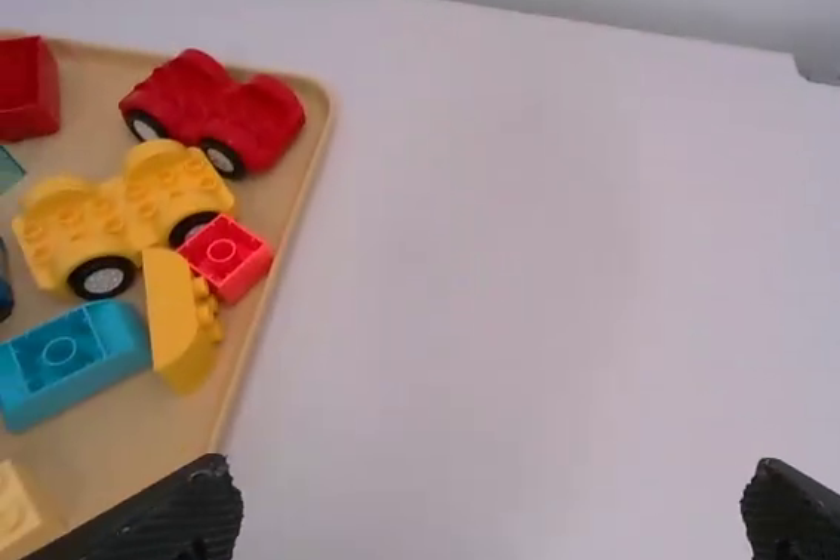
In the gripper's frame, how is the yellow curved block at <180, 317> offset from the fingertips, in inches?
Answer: Go 5.3 in left, 2.1 in down and 5.9 in forward.
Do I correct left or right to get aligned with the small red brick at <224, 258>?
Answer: I'm going with left.
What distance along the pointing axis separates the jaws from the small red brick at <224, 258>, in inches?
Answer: About 7.7 in, forward only.
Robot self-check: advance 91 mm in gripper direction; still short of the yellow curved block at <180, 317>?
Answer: Yes.
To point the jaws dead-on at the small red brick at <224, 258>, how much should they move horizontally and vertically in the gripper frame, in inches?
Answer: The in-plane displacement from the gripper axis to the small red brick at <224, 258> amounts to 5.2 in left and 1.7 in down.
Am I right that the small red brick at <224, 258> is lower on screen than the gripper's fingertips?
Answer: No.
